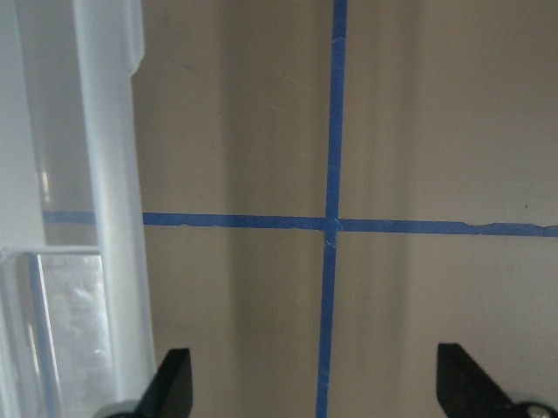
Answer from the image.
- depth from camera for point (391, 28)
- 11.4 inches
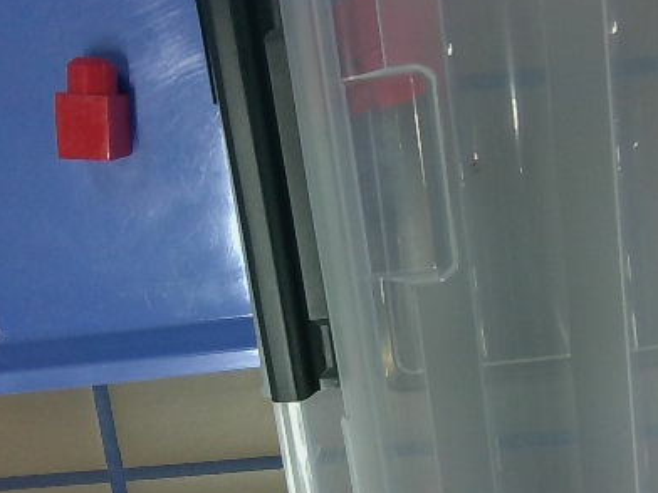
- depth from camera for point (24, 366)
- 20.0 inches
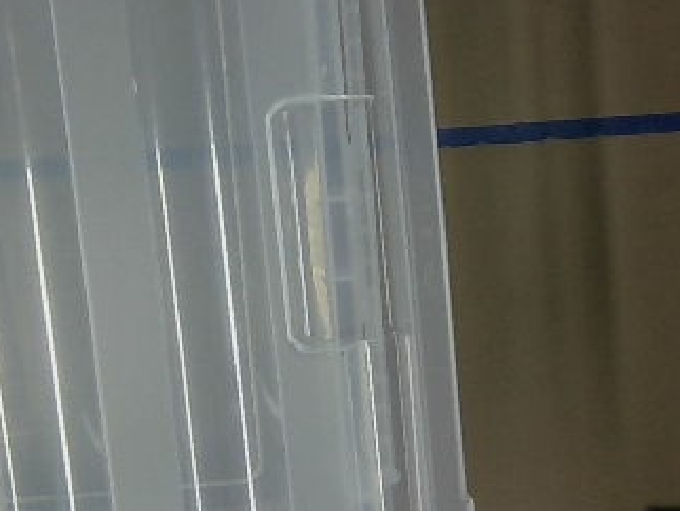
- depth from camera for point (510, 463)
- 21.5 inches
